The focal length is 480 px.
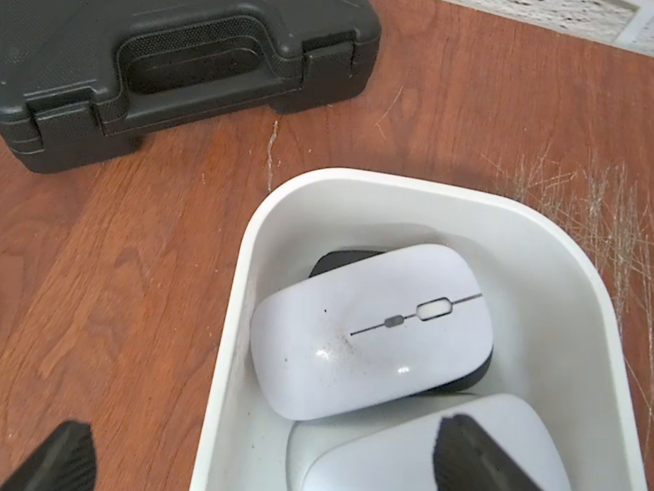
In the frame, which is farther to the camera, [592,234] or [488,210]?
[592,234]

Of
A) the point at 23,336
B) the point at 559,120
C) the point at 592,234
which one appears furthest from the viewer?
the point at 559,120

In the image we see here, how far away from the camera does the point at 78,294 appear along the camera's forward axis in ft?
0.931

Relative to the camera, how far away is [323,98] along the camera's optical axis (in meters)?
0.327

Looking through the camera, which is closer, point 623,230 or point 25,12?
point 25,12

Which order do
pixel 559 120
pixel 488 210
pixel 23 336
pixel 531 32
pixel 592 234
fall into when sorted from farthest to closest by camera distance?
pixel 531 32 → pixel 559 120 → pixel 592 234 → pixel 23 336 → pixel 488 210

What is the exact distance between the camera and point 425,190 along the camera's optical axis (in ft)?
0.789

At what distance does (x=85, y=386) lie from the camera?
269 millimetres

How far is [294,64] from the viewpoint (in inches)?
11.29

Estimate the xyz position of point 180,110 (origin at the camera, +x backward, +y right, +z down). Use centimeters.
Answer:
(-28.1, -9.2, -7.9)

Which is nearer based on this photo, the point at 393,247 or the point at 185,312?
the point at 393,247

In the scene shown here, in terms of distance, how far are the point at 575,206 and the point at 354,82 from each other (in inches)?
6.81

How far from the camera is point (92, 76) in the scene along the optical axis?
249mm

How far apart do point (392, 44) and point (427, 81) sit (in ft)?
0.137

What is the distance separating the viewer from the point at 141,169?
315 millimetres

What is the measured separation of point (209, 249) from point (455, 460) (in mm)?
230

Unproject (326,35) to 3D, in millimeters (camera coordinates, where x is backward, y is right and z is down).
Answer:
(-291, -1, -125)

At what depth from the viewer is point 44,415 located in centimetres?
26.1

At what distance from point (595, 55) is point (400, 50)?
0.165 meters

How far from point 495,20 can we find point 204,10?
0.879 feet

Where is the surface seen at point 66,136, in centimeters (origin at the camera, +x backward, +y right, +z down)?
(-26.8, -16.0, -6.2)

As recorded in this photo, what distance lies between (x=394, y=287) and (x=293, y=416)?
73 mm

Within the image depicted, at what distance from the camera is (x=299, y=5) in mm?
291
